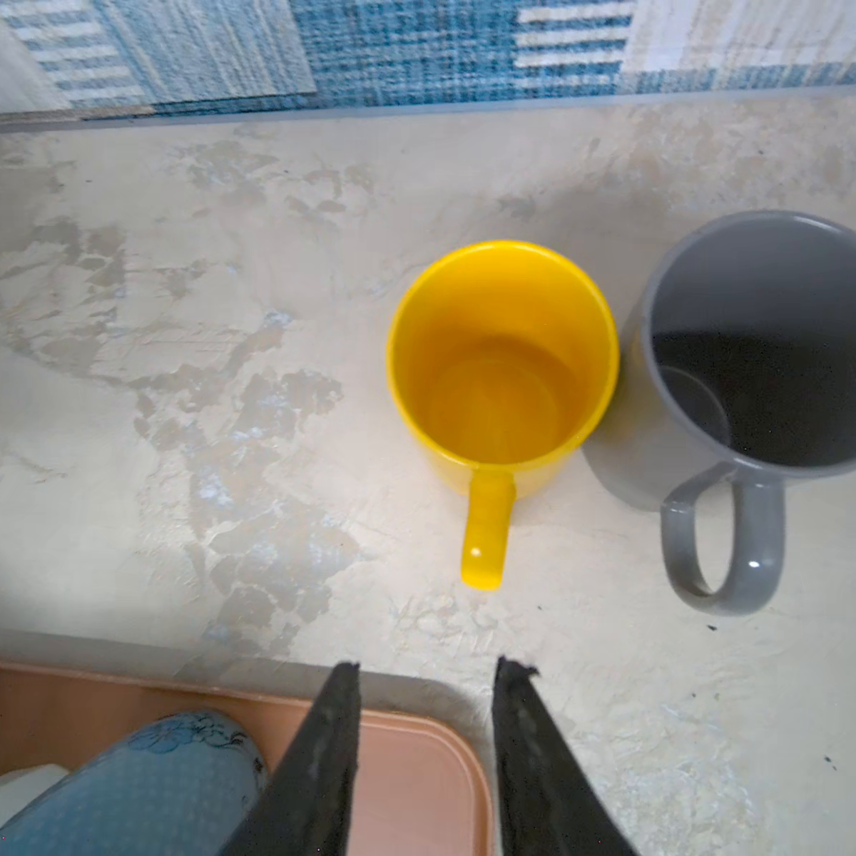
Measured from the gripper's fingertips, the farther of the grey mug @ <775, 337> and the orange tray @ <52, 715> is the orange tray.
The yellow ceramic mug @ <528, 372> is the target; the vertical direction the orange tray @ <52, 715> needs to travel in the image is up.
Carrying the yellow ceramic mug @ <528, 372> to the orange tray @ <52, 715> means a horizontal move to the left in the frame.
